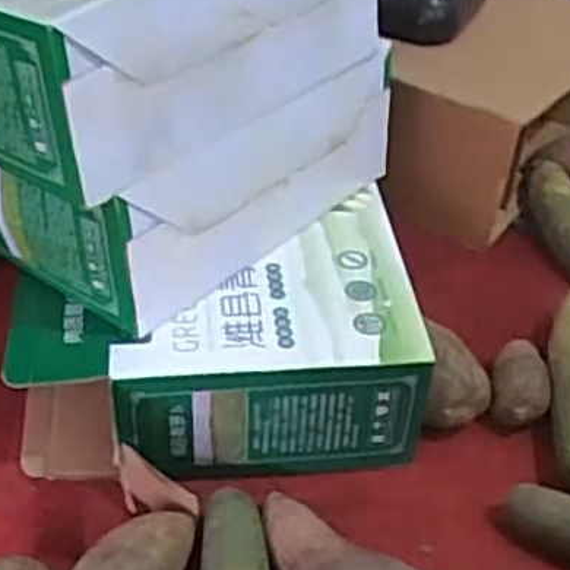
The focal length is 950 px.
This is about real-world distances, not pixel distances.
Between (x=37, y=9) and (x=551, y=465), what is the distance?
589 millimetres

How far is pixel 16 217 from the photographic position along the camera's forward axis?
0.83m

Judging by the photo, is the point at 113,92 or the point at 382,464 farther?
the point at 382,464

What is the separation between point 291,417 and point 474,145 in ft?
1.52

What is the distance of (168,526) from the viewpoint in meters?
0.75

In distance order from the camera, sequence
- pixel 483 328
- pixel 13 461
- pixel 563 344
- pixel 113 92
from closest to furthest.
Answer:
1. pixel 113 92
2. pixel 13 461
3. pixel 563 344
4. pixel 483 328

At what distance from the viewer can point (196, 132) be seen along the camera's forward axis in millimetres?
782

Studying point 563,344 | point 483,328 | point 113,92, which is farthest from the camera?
point 483,328

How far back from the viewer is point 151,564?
0.70m

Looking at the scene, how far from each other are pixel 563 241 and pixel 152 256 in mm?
547

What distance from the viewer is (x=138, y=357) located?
790 millimetres

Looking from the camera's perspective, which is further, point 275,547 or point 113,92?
point 275,547

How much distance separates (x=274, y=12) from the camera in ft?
2.58

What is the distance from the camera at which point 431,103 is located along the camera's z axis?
1111 mm

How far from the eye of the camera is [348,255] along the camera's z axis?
2.988 feet

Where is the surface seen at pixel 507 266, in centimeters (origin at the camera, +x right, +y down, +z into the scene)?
(27.2, -2.1, 119.3)

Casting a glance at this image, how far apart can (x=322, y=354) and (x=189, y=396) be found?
0.387 ft

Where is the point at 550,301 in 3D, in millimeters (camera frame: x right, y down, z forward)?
(329, 22, 1213)

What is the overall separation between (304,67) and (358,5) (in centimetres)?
9.7

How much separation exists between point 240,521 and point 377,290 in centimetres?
24.8

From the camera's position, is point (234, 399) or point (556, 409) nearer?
point (234, 399)

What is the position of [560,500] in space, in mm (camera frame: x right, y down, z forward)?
(231, 181, 807)

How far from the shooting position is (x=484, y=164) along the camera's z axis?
1.14 meters
